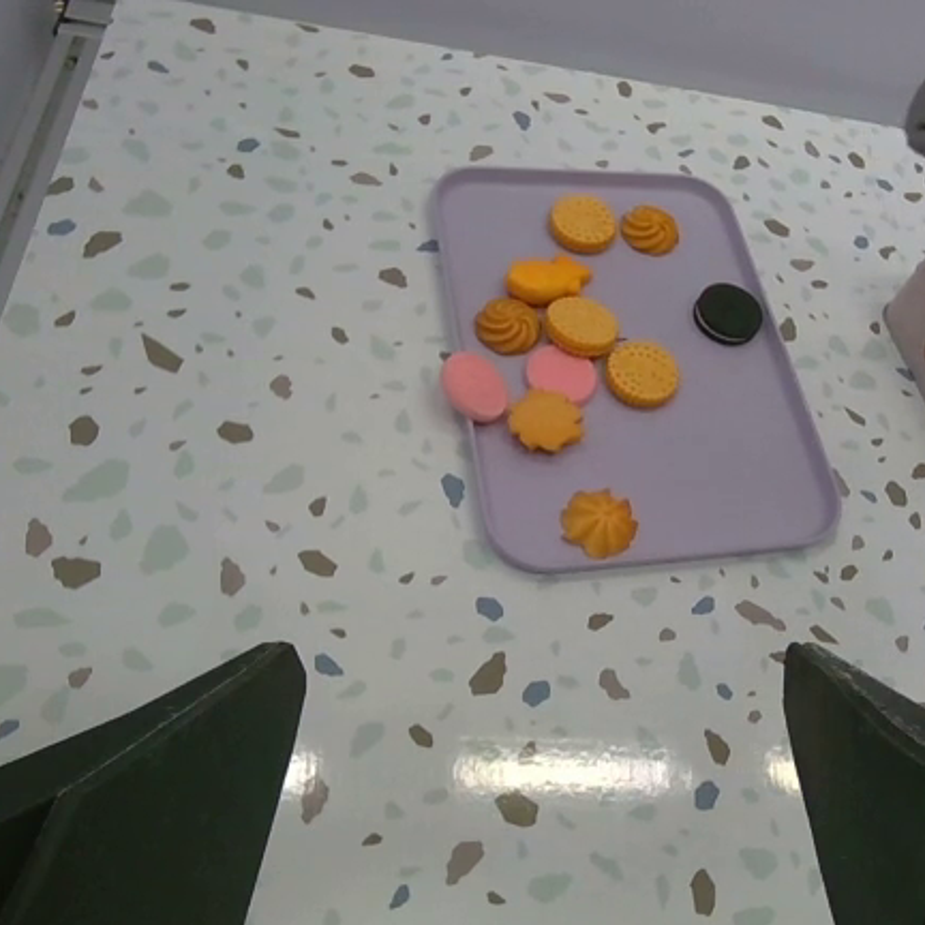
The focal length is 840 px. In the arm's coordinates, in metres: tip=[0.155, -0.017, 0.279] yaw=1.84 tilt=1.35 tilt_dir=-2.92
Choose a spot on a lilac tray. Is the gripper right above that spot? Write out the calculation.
Lilac tray: pixel (722, 469)
Where the gripper would land: (444, 852)
Error right in the image ~ 0.152 m
Error up in the image ~ 0.225 m
Image right, in the arm's axes = (cos(yaw), sin(yaw)) = (cos(1.84), sin(1.84)) = (-0.266, 0.964)
Image up, in the arm's axes = (-sin(yaw), cos(yaw)) = (-0.964, -0.266)
Move = error right * image right + error up * image up = 0.152 * (-0.266, 0.964) + 0.225 * (-0.964, -0.266) = (-0.257, 0.087) m
Target = tip + move = (0.155, -0.017) + (-0.257, 0.087) = (-0.102, 0.070) m
Distance to move = sqrt((-0.257)**2 + 0.087**2) = 0.271 m
Lined up (within 0.02 m)? 0.271 >= 0.02, so no
